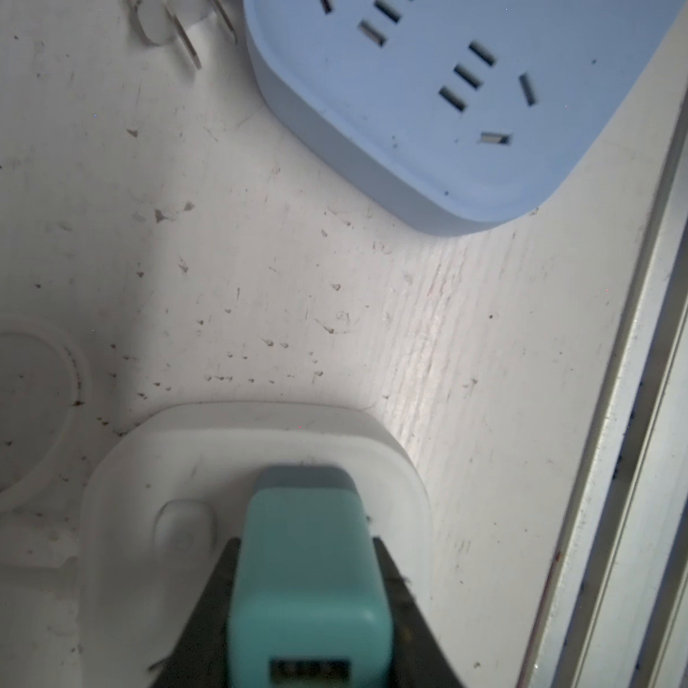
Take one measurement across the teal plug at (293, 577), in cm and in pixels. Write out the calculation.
Actual span ≈ 2.6 cm
Edge pixels: (234, 577), (383, 577)
Span in pixels = 383 − 234 = 149 px
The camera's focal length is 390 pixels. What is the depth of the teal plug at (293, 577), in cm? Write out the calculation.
Depth = focal length × actual span / span in pixels = 390 × 2.6 / 149 = 6.8 cm
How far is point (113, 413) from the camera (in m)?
0.131
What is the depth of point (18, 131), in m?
0.122
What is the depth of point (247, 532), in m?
0.076
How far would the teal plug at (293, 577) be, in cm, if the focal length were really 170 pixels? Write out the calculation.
Depth = focal length × actual span / span in pixels = 170 × 2.6 / 149 = 3.0 cm
